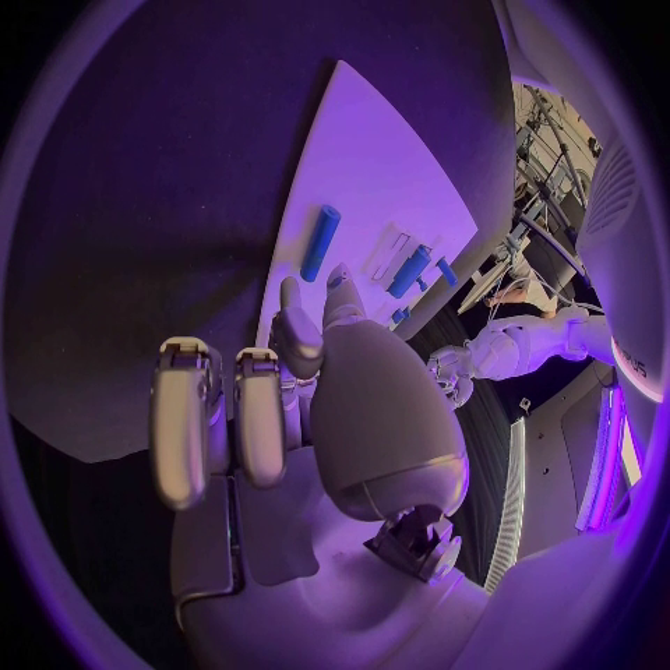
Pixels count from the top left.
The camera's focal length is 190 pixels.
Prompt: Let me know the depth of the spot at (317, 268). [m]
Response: The depth is 0.139 m.

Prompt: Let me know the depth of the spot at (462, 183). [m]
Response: The depth is 0.169 m.

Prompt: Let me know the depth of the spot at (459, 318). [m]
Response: The depth is 2.135 m.

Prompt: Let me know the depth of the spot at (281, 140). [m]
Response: The depth is 0.078 m.

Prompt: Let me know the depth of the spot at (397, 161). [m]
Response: The depth is 0.116 m.

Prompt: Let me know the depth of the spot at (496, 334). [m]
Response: The depth is 0.317 m.

